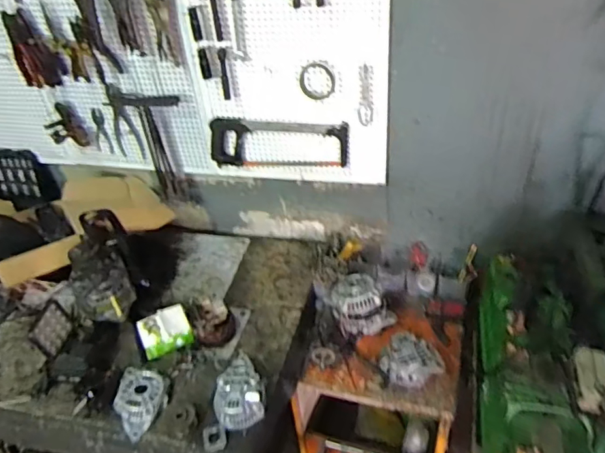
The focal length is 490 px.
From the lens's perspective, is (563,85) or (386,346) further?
(386,346)

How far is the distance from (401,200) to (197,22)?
0.716m

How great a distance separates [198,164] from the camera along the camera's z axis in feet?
4.939

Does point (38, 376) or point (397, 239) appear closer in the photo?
point (38, 376)

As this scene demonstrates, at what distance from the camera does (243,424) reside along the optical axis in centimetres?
112.6

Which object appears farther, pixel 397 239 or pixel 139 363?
pixel 397 239

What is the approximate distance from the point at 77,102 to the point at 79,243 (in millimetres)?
427

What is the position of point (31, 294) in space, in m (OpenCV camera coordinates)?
(-0.752, 0.189, 1.395)

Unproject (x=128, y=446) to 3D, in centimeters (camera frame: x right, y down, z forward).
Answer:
(-40.3, 51.1, 117.1)

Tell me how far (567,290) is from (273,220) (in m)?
0.893

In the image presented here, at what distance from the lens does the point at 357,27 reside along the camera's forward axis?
1.128 m

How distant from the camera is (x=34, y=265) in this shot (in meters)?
1.338

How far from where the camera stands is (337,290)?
1363mm

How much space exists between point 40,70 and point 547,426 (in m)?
1.543

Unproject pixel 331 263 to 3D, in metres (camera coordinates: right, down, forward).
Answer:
(0.087, 0.110, 1.479)

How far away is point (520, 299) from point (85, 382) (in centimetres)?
104.9

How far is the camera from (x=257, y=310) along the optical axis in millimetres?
1396

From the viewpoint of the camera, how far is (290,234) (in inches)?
65.15

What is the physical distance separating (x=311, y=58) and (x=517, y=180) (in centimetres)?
62.1

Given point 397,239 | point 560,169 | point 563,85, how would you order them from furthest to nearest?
1. point 397,239
2. point 560,169
3. point 563,85

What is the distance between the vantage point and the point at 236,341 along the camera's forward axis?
132.0 centimetres

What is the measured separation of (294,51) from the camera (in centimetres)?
118.8

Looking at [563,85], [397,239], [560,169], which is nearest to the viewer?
[563,85]
